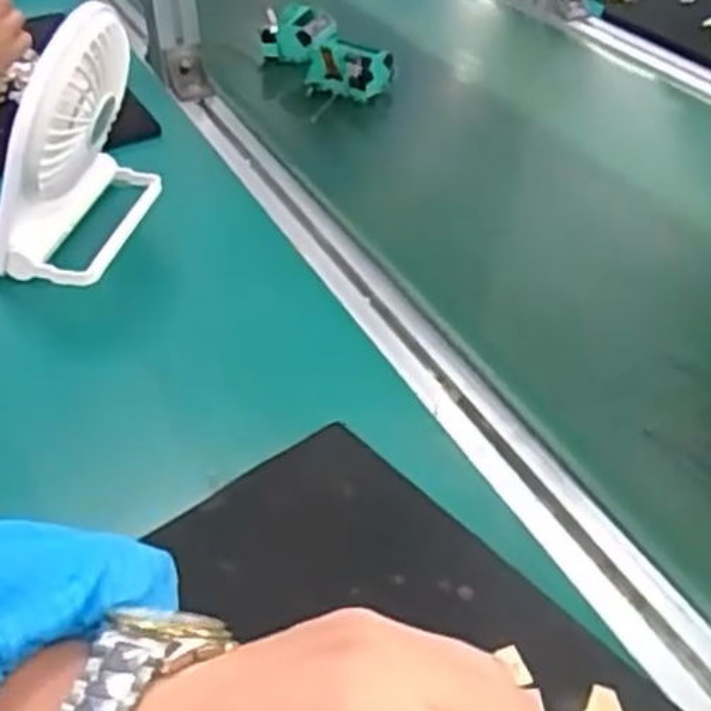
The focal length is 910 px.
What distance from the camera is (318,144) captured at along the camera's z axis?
2.562 ft

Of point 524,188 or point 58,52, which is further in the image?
point 524,188

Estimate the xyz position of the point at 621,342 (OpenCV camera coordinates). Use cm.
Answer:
(19.4, -1.1, 66.0)

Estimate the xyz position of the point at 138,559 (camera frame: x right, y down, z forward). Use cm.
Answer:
(-7.3, 6.8, 31.4)

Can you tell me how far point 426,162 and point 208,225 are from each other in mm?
209

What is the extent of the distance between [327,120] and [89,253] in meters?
0.279

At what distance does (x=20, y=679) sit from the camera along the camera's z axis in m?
0.272

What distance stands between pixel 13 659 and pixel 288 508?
7.34 inches

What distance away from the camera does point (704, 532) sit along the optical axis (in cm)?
45.3

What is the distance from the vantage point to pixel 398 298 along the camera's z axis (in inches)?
23.50

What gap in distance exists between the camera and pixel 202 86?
0.866 metres

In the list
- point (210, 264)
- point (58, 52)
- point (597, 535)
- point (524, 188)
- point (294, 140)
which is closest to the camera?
point (597, 535)

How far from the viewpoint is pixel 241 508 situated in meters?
0.445

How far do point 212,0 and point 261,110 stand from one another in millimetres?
537

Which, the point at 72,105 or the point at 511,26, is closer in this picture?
the point at 72,105

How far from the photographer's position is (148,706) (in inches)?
10.18

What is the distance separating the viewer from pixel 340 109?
2.721ft

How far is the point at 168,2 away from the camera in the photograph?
1.272m

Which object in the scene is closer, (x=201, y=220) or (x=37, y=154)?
(x=37, y=154)

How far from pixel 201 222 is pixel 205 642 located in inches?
17.41

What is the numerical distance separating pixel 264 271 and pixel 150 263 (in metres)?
0.085

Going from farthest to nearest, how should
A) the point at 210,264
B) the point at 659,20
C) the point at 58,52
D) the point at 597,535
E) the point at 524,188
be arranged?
1. the point at 659,20
2. the point at 524,188
3. the point at 210,264
4. the point at 58,52
5. the point at 597,535

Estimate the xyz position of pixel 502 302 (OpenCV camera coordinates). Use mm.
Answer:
(114, -42, 698)
